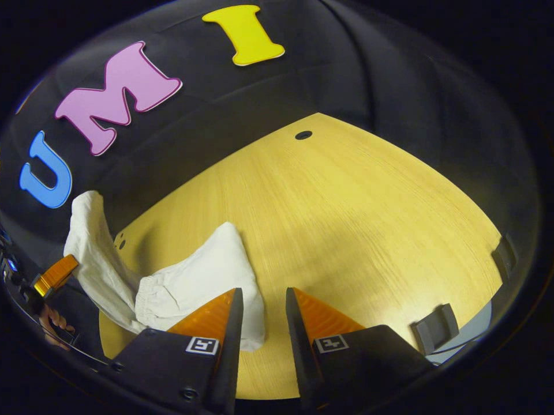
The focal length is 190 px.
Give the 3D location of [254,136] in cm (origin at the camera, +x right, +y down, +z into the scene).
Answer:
(-7.7, -29.6, 63.0)

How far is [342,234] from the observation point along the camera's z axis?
0.896 ft

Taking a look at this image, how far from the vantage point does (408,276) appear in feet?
0.592

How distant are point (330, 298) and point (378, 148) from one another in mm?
356

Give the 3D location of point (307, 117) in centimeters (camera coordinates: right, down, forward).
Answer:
(12.5, -39.2, 62.9)

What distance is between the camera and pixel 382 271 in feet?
0.676

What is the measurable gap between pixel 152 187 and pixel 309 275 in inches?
26.52

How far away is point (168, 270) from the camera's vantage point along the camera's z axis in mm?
325

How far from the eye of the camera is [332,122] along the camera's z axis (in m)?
0.531

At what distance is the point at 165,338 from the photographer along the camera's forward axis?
5.7 cm

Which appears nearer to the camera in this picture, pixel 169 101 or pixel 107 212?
pixel 169 101

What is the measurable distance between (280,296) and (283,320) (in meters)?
0.044

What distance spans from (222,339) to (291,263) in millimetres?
214

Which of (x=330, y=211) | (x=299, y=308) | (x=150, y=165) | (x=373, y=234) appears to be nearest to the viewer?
(x=299, y=308)

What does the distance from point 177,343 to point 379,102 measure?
78.3 cm

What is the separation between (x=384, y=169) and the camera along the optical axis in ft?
1.019

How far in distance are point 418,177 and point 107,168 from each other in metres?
0.875

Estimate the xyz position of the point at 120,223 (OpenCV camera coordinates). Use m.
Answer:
(-0.751, 0.082, 0.656)

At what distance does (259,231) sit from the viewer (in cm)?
35.2

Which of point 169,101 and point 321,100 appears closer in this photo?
point 169,101

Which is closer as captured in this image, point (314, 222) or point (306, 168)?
point (314, 222)

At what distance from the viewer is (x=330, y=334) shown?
3.00 inches

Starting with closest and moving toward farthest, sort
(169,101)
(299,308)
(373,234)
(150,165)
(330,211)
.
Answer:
(299,308) → (373,234) → (330,211) → (169,101) → (150,165)
